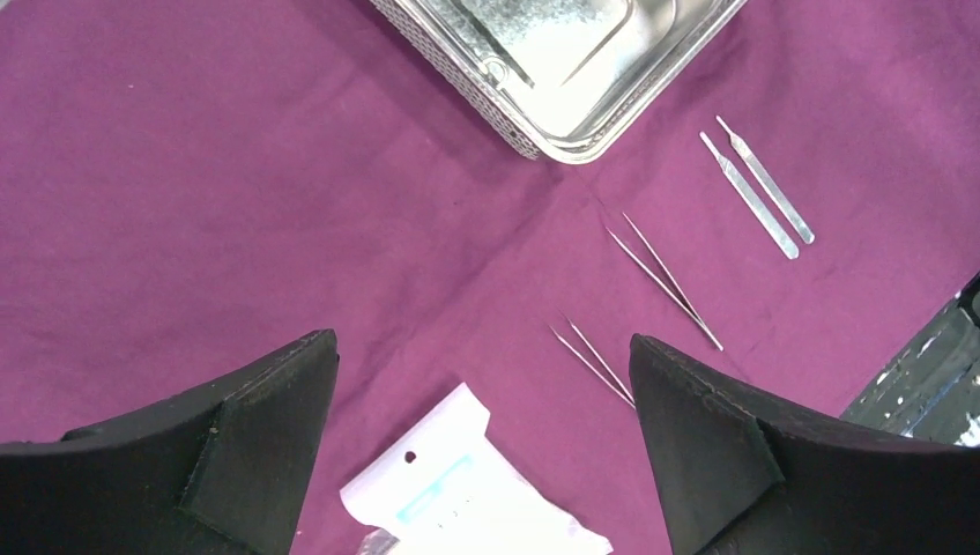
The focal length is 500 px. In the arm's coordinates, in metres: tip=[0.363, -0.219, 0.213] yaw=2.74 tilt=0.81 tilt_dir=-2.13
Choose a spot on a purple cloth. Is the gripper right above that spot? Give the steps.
Purple cloth: at (264, 191)
Going straight down, the gripper lands at: (440, 287)
Gap right in the image ~ -0.112 m
Gap up in the image ~ 0.063 m
Image right, in the arm's axes = (cos(yaw), sin(yaw)) = (cos(2.74), sin(2.74)) = (-0.920, 0.391)
Image up, in the arm's axes = (-sin(yaw), cos(yaw)) = (-0.391, -0.920)
Move = gap right * image right + gap up * image up = -0.112 * (-0.920, 0.391) + 0.063 * (-0.391, -0.920) = (0.078, -0.102) m
New position = tip + move = (0.363, -0.219) + (0.078, -0.102) = (0.441, -0.321) m
Length of the move = sqrt(0.078**2 + (-0.102)**2) = 0.128 m
Lined up (within 0.02 m)? 0.128 >= 0.02, so no
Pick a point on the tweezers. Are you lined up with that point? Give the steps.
Tweezers: at (678, 297)
Going straight down, the gripper lands at: (440, 287)
Gap right in the image ~ 0.176 m
Gap up in the image ~ -0.011 m
Image right, in the arm's axes = (cos(yaw), sin(yaw)) = (cos(2.74), sin(2.74)) = (-0.920, 0.391)
Image up, in the arm's axes = (-sin(yaw), cos(yaw)) = (-0.391, -0.920)
Move = gap right * image right + gap up * image up = 0.176 * (-0.920, 0.391) + (-0.011) * (-0.391, -0.920) = (-0.158, 0.079) m
New position = tip + move = (0.363, -0.219) + (-0.158, 0.079) = (0.205, -0.140) m
Length of the move = sqrt((-0.158)**2 + 0.079**2) = 0.177 m
Lined up (within 0.02 m)? 0.177 >= 0.02, so no
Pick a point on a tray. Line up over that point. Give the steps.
Tray: at (559, 64)
Going straight down, the gripper lands at: (440, 287)
Gap right in the image ~ 0.079 m
Gap up in the image ~ 0.149 m
Image right, in the arm's axes = (cos(yaw), sin(yaw)) = (cos(2.74), sin(2.74)) = (-0.920, 0.391)
Image up, in the arm's axes = (-sin(yaw), cos(yaw)) = (-0.391, -0.920)
Move = gap right * image right + gap up * image up = 0.079 * (-0.920, 0.391) + 0.149 * (-0.391, -0.920) = (-0.131, -0.106) m
New position = tip + move = (0.363, -0.219) + (-0.131, -0.106) = (0.232, -0.325) m
Length of the move = sqrt((-0.131)**2 + (-0.106)**2) = 0.169 m
Lined up before moving (within 0.02 m)? 0.169 >= 0.02, so no
